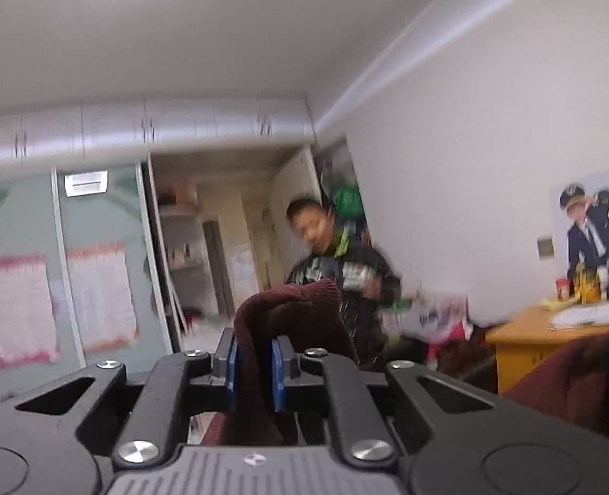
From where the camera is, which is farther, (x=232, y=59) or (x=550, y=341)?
(x=232, y=59)

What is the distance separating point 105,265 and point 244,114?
1.423 metres

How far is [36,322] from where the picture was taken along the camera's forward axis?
6.123 feet

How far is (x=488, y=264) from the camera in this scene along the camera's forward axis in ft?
6.127

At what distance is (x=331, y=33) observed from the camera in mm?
2245

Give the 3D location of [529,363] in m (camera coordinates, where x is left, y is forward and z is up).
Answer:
(-0.794, 1.178, -0.396)

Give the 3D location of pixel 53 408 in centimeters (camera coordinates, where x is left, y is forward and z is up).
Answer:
(5.4, 7.0, -3.6)

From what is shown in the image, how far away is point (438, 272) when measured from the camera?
7.117ft

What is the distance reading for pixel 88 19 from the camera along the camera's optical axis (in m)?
1.537

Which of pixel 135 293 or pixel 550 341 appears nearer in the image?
pixel 550 341

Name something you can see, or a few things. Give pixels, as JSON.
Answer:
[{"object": "dark maroon knitted garment", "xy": [287, 305]}, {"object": "wooden desk", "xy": [580, 332]}, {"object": "dark patterned jacket", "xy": [346, 274]}]

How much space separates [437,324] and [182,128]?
1980 millimetres

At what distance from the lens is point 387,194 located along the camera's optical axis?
2470 millimetres

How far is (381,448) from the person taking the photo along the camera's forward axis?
63 mm

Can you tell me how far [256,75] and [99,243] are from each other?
1510 millimetres

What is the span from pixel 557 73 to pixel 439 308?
1.335m

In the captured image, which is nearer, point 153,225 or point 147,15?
point 147,15

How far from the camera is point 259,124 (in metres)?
2.750
